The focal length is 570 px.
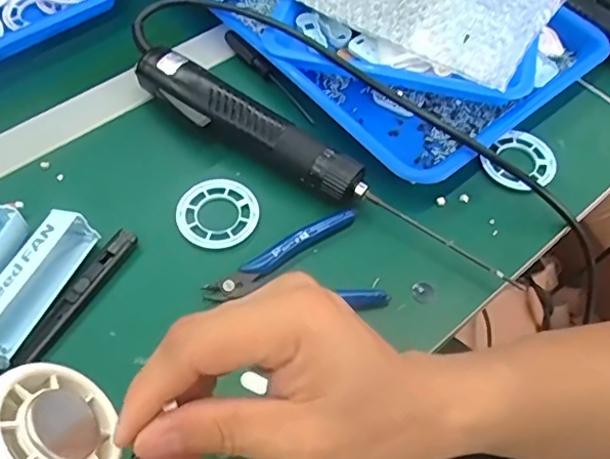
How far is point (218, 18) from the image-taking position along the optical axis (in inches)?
19.61

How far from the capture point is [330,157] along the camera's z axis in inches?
15.94

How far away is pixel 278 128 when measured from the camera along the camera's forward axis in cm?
41.3

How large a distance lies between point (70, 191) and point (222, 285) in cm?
14.4

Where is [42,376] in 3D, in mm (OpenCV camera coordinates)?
(-106, 59, 230)

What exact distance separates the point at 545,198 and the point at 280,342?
28.0 centimetres

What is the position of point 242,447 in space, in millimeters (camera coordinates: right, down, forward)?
(-24, 84, 219)

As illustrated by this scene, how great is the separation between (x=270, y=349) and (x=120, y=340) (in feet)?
0.612

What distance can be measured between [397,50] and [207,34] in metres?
0.170

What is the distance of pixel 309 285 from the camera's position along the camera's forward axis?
231 mm

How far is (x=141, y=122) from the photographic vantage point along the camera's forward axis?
45.3cm

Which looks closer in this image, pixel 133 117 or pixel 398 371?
pixel 398 371

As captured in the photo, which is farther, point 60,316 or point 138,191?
point 138,191

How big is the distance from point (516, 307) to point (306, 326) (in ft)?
2.440

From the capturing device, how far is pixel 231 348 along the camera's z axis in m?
0.211

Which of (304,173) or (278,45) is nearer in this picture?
(304,173)

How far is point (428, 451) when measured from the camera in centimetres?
25.1

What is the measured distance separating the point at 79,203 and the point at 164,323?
4.67 inches

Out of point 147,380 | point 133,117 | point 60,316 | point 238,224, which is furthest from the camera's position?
point 133,117

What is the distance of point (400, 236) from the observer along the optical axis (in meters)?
0.413

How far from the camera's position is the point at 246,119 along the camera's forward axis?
42.3 cm

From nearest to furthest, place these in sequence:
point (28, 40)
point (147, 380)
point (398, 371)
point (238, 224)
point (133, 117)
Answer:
point (147, 380), point (398, 371), point (238, 224), point (133, 117), point (28, 40)

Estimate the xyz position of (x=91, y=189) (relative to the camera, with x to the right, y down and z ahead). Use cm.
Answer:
(-15.8, -3.0, 42.2)
